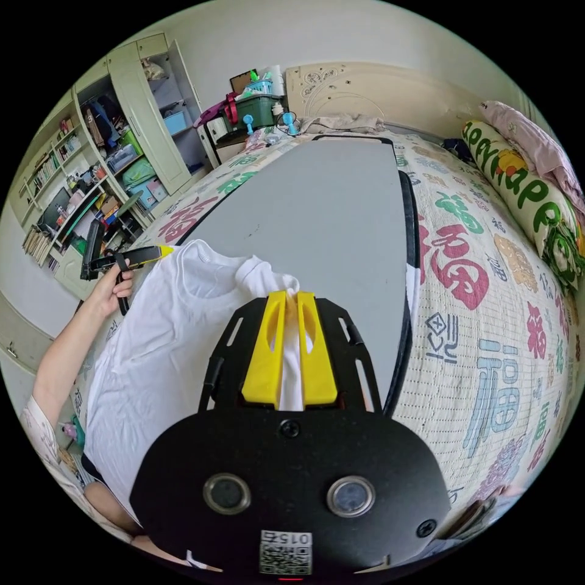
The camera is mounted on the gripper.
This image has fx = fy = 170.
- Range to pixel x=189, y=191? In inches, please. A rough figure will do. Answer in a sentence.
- Along the camera's viewing axis, pixel x=189, y=191 is 36 in out.
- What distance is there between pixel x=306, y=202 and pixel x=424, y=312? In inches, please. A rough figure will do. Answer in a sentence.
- Pixel x=306, y=202 and pixel x=424, y=312 sit about 17 in from each other.
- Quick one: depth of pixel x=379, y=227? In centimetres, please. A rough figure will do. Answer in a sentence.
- The estimated depth of pixel x=379, y=227 from the camera is 38 cm.
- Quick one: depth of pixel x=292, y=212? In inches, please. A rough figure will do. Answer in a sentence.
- The distance between the lens and pixel x=292, y=212 is 18 in.
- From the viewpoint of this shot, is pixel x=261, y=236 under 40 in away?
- Yep.
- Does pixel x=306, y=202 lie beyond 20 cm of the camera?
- Yep.
